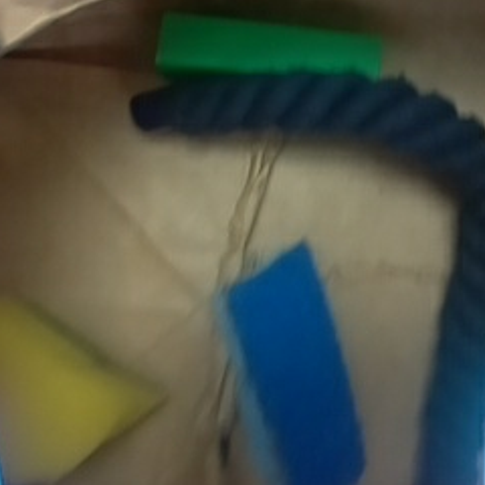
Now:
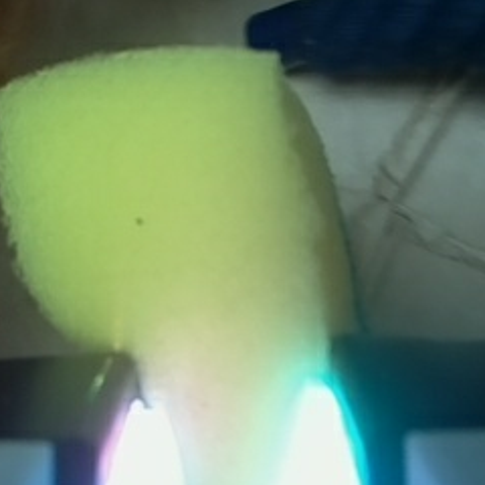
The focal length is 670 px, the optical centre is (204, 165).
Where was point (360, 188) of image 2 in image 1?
[219, 243]
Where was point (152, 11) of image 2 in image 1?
[53, 151]
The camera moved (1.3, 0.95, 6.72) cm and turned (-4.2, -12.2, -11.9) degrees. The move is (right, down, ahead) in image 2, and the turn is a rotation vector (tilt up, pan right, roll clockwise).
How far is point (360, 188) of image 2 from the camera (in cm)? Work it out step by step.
Match in image 1: (219, 243)
Lens distortion: small
Without the rotation = (219, 243) rotated by (4.2, 12.2, 11.9) degrees = (351, 212)
Disparity in y = 212 - 188 = 24 px
Pixels from centre = 212 - 165 = 47 px
Depth = (focal length · move down - pixels from centre · move ahead) / disparity = (670 · 0.95 - 47 · 6.72) / 24 = (636.5 - 315.84) / 24 = 320.66 / 24 = 13.4 cm
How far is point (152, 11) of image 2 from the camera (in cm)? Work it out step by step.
Match in image 1: (53, 151)
Lens distortion: small
Without the rotation = (53, 151) rotated by (4.2, 12.2, 11.9) degrees = (208, 87)
Disparity in y = 87 - 11 = 76 px
Pixels from centre = 87 - 165 = -78 px
Depth = (focal length · move down - pixels from centre · move ahead) / disparity = (670 · 0.95 - (-78) · 6.72) / 76 = (636.5 - (-524.16)) / 76 = 1160.66 / 76 = 15.3 cm
